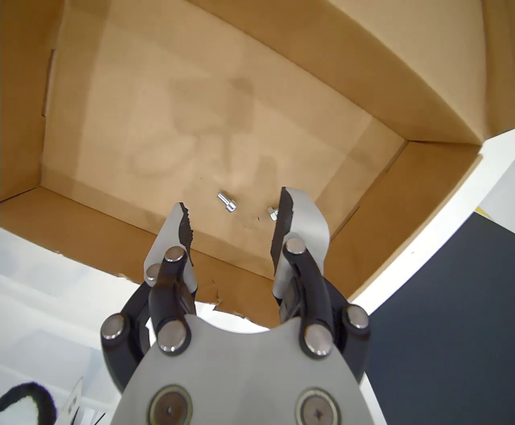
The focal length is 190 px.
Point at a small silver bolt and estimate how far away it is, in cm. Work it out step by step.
Location: (229, 204)
Edges: (220, 191), (234, 210)
Size in the image = sqrt((234 - 220)^2 + (210 - 191)^2) = 24 px
Actual size: about 2.3 cm
Distance from the camera = focal length * actual size / size in the image = 190 * 2.3 / 24 = 18.2 cm
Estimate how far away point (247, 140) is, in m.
0.17
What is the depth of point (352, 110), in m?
0.16
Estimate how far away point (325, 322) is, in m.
0.06
